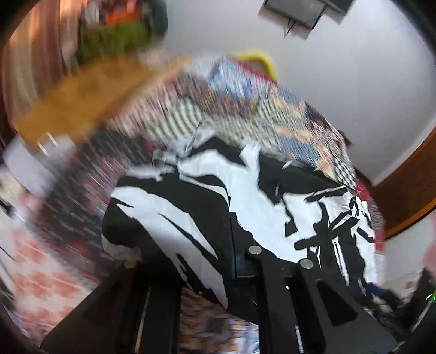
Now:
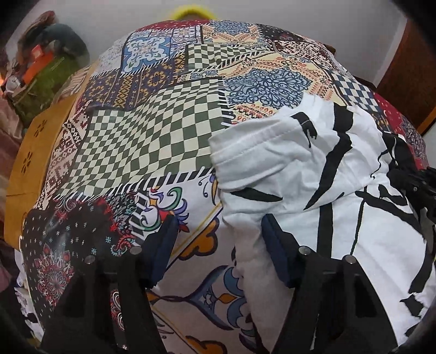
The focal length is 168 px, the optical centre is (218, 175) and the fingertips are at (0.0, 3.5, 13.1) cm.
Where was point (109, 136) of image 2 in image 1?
[192, 124]
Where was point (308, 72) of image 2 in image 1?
[322, 152]
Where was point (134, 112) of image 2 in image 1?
[213, 120]
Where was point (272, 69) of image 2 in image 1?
[303, 142]
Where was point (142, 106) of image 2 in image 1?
[220, 120]
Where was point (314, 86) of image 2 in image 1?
[322, 161]
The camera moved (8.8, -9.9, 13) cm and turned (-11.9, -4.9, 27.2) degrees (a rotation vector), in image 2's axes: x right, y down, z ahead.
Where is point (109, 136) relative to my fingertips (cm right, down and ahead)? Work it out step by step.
Match in image 1: (192, 124)
Lens distortion: too large to triangulate
Estimated depth ≈ 24.6 cm
Right of the camera ≈ -19.3 cm
Down from the camera ≈ -7.1 cm
Offset = (right, down, depth) - fingertips = (-19.3, -7.1, 24.6) - (0.0, 3.5, 13.1) = (-19.3, -10.6, 11.5) cm
Is that point where the fingertips would close? no
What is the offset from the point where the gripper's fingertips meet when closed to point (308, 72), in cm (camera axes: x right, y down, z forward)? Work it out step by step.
Match in image 1: (322, 152)
Lens distortion: too large to triangulate
Estimated depth ≈ 19.2 cm
Right of the camera ≈ 13.6 cm
Down from the camera ≈ -15.7 cm
Offset = (right, down, depth) - fingertips = (13.6, -15.7, 19.2) - (0.0, 3.5, 13.1) = (13.6, -19.2, 6.1) cm
Is that point where the fingertips would close? no
